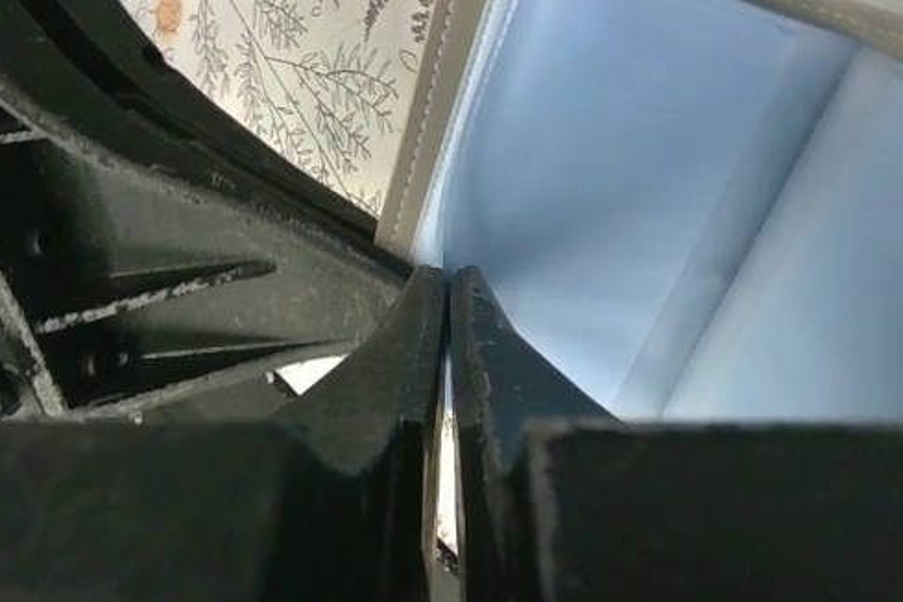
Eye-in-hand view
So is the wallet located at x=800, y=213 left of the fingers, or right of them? I'm going with right.
